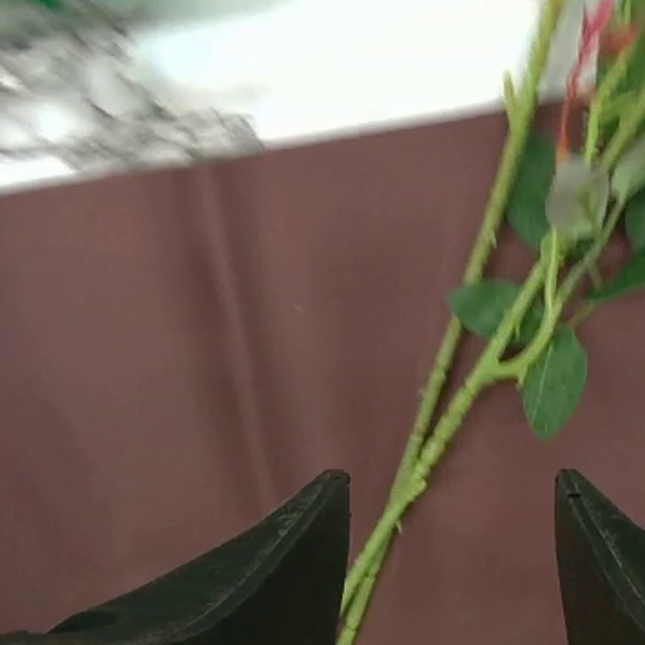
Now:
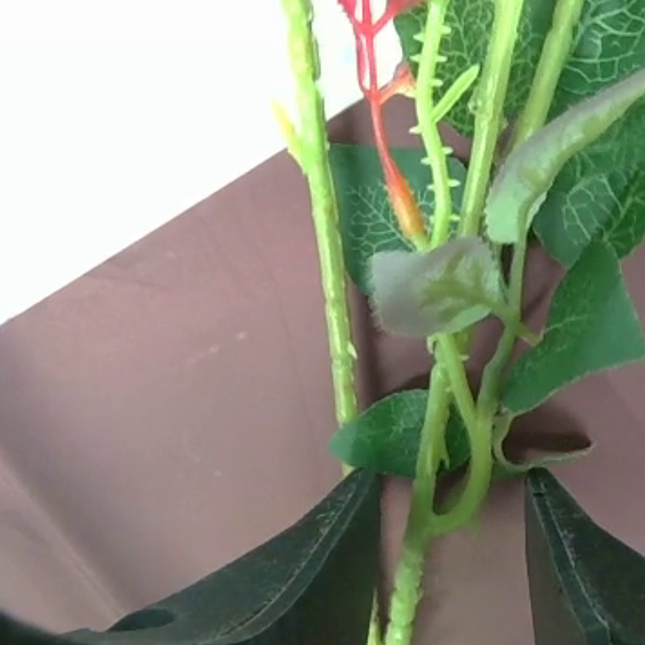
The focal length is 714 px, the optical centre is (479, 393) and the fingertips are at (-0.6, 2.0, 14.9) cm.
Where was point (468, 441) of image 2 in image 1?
[538, 324]
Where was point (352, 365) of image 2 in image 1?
[488, 248]
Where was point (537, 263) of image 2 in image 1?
[616, 244]
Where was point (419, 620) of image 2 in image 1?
[455, 444]
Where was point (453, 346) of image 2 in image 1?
[559, 248]
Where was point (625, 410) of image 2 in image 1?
[642, 350]
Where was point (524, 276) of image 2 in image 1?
[614, 235]
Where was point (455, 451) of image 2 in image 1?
[524, 332]
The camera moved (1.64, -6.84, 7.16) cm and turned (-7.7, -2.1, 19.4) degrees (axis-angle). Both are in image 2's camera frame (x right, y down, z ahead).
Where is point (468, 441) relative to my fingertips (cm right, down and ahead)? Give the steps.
In image 1: (538, 324)
Lens distortion: small
Without the rotation = (538, 324) rotated by (7.7, 2.1, -19.4) degrees = (522, 206)
Parallax in y = 206 - 441 = -235 px
Pixels from centre = 206 - 393 = -187 px
Depth = (focal length · move down - pixels from centre · move ahead) / parallax = (714 · (-6.84) - (-187) · 7.16) / (-235) = (-4883.76 - (-1338.92)) / (-235) = -3544.84 / (-235) = 15.1 cm
Right of the camera = (x - centre x) · depth / focal length = (468 - 479) · 15.1 / 714 = -0.2 cm
Down from the camera = (y - centre y) · depth / focal length = (441 - 393) · 15.1 / 714 = 1.0 cm
Offset = (right, down, depth) - fingertips = (-0.2, 1.0, 15.1) - (-0.6, 2.0, 14.9) = (0.4, -1.0, 0.2) cm
Would closing now pinch that exact spot? maybe
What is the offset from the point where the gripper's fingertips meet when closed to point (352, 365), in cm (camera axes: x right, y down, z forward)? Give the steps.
In image 1: (488, 248)
Lens distortion: small
Without the rotation = (488, 248) rotated by (7.7, 2.1, -19.4) degrees = (448, 148)
Parallax in y = 148 - 365 = -217 px
Pixels from centre = 148 - 393 = -245 px
Depth = (focal length · move down - pixels from centre · move ahead) / parallax = (714 · (-6.84) - (-245) · 7.16) / (-217) = (-4883.76 - (-1754.2)) / (-217) = -3129.56 / (-217) = 14.4 cm
Right of the camera = (x - centre x) · depth / focal length = (352 - 479) · 14.4 / 714 = -2.6 cm
Down from the camera = (y - centre y) · depth / focal length = (365 - 393) · 14.4 / 714 = -0.6 cm
Offset = (right, down, depth) - fingertips = (-2.6, -0.6, 14.4) - (-0.6, 2.0, 14.9) = (-2.0, -2.6, -0.5) cm
Would closing now pinch that exact spot? no
